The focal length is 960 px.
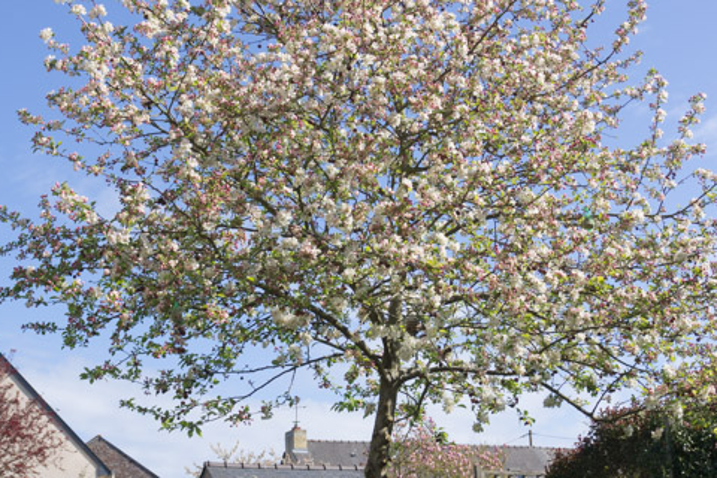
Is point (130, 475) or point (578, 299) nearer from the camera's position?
point (578, 299)

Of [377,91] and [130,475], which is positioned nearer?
[377,91]

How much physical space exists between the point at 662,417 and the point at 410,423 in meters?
2.82

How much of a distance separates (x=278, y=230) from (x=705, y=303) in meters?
4.00

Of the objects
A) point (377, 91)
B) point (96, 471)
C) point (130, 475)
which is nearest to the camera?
point (377, 91)

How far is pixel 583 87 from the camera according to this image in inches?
363

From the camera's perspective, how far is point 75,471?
82.0 feet

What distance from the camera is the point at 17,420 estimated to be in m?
20.1

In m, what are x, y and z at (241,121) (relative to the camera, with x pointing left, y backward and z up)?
(0.93, -7.70, 0.93)

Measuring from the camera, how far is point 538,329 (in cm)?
791

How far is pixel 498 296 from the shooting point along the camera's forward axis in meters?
7.66

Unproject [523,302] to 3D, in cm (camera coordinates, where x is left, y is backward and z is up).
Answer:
(-128, -747, -49)

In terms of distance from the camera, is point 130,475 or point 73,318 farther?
point 130,475

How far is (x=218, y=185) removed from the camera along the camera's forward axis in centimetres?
754

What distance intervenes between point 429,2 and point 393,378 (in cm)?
338

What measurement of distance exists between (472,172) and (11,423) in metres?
15.4

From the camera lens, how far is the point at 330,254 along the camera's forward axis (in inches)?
288

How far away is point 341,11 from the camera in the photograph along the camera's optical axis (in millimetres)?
8542

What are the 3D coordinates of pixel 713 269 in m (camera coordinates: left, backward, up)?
(-3.20, -8.68, -0.28)

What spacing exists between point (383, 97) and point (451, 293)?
1.66 metres

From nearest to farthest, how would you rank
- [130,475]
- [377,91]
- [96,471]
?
1. [377,91]
2. [96,471]
3. [130,475]

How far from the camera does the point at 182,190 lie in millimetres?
7713

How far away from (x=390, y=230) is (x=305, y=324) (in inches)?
41.3
